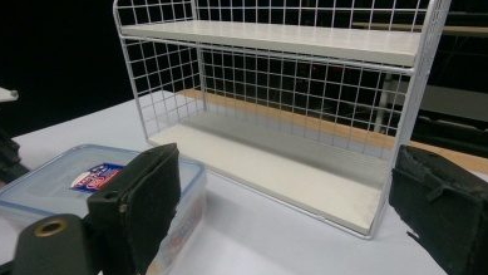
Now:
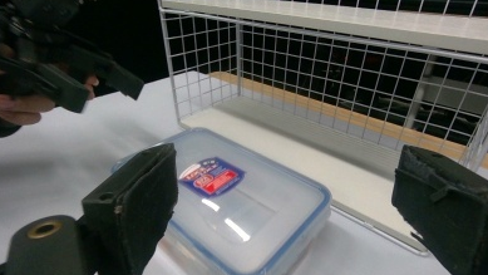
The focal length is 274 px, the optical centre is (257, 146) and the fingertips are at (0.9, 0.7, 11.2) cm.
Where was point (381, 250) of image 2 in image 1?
[327, 237]
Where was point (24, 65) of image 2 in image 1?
out of view
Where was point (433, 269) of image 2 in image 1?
[376, 250]
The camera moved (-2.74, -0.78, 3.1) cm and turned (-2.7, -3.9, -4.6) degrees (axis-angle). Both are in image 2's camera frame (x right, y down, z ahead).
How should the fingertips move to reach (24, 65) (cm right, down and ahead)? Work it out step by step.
Same point in image 1: out of view, so can't triangulate
Depth ≈ 21.4 cm
Right of the camera ≈ -18.5 cm
Down from the camera ≈ -6.4 cm
From the fingertips = (right, down, depth) − fingertips = (-18.5, -6.4, 21.4) − (0.9, 0.7, 11.2) = (-19.4, -7.1, 10.2) cm
Is that point where the fingertips would close? no
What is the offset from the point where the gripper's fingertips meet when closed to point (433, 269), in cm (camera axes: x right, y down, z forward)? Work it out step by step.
Same point in image 1: (376, 250)
Lens distortion: small
Corrected for the turn = (376, 250) rotated by (2.7, 3.9, 4.6) degrees = (388, 248)
Shift in x = 388 − 433 = -45 px
Pixels from centre = 388 − 257 = 131 px
Depth = (focal length × move right − pixels from centre × move ahead) ÷ shift = (274 × (-2.74) − 131 × 3.1) ÷ (-45) = (-750.76 − 406.1) ÷ (-45) = -1156.86 ÷ (-45) = 25.7 cm
Right of the camera ≈ 16.6 cm
Down from the camera ≈ 11.7 cm
From the fingertips = (right, down, depth) − fingertips = (16.6, 11.7, 25.7) − (0.9, 0.7, 11.2) = (15.7, 11.0, 14.5) cm
Is that point where the fingertips would close? no
